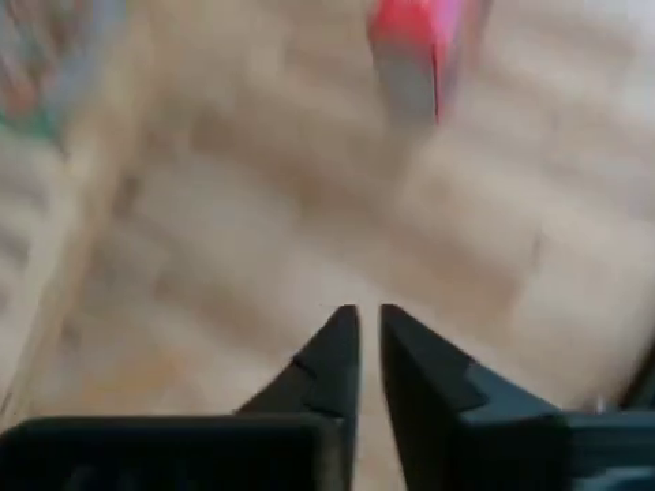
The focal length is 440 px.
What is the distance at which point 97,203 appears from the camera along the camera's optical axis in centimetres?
39.0

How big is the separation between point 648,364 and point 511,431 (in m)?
0.325

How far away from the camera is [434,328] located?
0.324 m

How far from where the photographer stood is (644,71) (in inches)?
11.69

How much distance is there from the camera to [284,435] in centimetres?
3.5

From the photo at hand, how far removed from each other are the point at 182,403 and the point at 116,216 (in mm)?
170

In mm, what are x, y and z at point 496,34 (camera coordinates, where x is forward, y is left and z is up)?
(319, -123, 153)

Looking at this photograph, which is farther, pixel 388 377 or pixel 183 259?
pixel 183 259

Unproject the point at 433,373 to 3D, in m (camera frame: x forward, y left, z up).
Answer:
(0.069, -0.017, -0.020)

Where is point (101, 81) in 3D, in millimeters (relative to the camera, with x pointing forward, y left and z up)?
(392, 201, 146)

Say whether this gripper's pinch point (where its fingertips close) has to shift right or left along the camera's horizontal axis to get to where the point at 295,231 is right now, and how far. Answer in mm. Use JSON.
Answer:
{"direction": "left", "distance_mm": 36}

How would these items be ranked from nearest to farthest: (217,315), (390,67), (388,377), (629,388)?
(388,377) < (390,67) < (629,388) < (217,315)

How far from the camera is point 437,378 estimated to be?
0.220ft

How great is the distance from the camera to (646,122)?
297 mm

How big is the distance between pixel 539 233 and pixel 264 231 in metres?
0.205

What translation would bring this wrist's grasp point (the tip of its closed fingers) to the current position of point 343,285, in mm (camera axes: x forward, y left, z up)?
(231, -1, -12)

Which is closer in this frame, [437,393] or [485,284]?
[437,393]

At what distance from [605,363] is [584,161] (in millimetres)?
140

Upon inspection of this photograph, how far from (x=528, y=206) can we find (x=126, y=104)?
13.43 inches

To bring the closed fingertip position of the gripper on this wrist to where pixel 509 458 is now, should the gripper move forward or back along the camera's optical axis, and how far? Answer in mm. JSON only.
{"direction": "back", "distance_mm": 65}

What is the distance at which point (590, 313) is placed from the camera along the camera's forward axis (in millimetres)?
302

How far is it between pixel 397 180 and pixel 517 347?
14.7cm

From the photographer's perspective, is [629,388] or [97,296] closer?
[629,388]

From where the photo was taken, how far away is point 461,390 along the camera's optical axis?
0.207 feet

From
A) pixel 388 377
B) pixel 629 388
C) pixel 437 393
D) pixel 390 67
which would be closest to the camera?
pixel 437 393

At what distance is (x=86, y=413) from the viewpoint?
38.6cm

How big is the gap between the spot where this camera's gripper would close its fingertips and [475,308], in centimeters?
23.1
